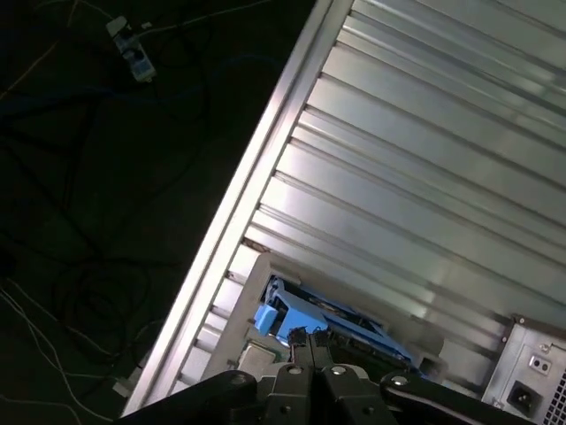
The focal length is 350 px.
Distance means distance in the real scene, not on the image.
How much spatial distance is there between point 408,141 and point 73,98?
1121mm

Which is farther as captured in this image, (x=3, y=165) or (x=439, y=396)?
(x=3, y=165)

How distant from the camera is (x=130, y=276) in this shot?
3.862ft

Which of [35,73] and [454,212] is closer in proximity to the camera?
[454,212]

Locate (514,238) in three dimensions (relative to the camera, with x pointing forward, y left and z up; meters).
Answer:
(0.378, -0.253, -0.024)

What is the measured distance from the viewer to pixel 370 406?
0.09 m

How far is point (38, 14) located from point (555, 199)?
152.4cm

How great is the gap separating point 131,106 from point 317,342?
1.24 meters

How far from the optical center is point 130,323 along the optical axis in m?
1.18

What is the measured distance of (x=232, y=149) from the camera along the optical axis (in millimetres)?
1194

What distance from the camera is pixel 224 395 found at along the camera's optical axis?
0.321 ft

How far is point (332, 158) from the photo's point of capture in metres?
0.38

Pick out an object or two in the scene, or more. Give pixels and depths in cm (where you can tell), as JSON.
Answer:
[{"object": "dark floor", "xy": [89, 222], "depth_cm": 117.6}, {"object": "pale grey holder", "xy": [249, 359], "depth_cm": 34.8}, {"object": "disk", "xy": [332, 321]}, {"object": "ribbed metal worktop", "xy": [424, 159], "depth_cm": 38.0}]

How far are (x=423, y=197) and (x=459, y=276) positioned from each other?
9.4cm

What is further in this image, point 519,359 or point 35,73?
point 35,73

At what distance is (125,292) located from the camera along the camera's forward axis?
1.18 metres

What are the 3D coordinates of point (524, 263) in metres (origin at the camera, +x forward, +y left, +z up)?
(0.378, -0.264, -0.051)

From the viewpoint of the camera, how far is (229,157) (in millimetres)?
1193
